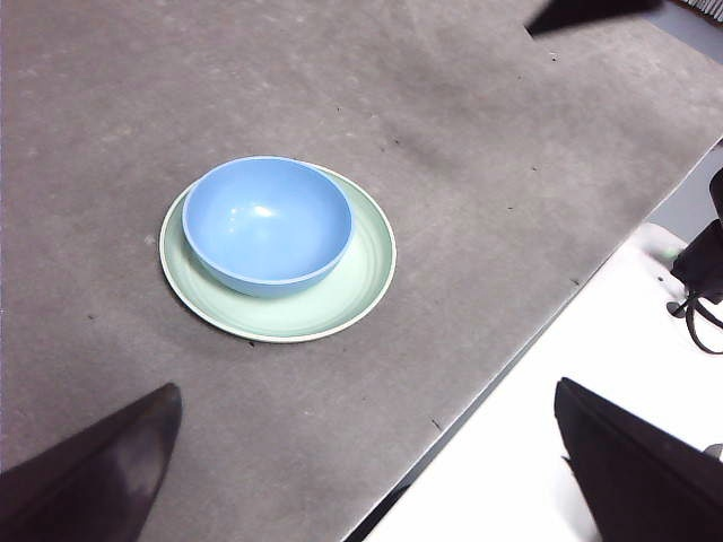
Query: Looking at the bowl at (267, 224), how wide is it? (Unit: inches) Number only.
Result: 5.5
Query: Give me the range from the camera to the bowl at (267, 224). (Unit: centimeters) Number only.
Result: 47.3
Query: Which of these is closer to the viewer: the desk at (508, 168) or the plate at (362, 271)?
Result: plate
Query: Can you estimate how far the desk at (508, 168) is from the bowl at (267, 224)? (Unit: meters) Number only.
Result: 0.295
